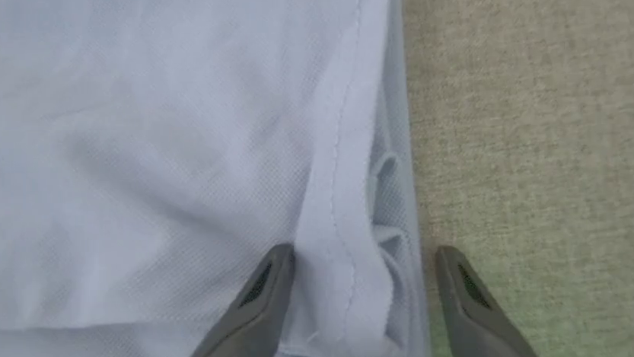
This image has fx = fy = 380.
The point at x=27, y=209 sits 12.8 cm from the camera.
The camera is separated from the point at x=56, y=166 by 12.4 cm.
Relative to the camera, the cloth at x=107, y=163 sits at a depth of 12.1 cm.
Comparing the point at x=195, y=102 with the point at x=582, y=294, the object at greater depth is the point at x=195, y=102.
